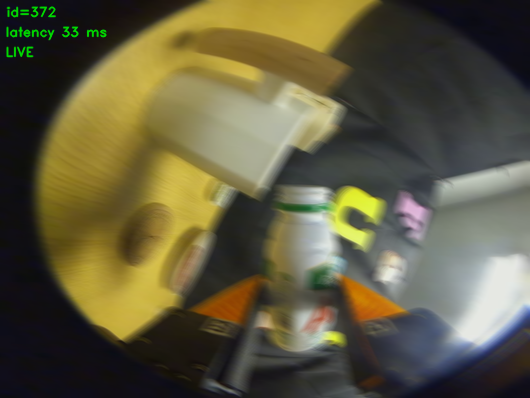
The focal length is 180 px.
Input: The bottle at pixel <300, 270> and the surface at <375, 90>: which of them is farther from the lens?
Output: The surface at <375, 90>
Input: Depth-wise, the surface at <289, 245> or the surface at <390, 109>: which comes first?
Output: The surface at <289, 245>
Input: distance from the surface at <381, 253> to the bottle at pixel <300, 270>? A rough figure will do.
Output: 1096 millimetres
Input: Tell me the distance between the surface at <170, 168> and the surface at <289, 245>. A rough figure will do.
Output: 228 millimetres
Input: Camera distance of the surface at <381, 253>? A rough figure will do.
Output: 891 millimetres
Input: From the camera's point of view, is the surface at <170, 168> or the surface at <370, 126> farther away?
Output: The surface at <370, 126>
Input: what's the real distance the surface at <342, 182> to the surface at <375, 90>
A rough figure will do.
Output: 677 millimetres
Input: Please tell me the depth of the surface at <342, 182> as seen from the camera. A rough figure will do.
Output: 942 millimetres
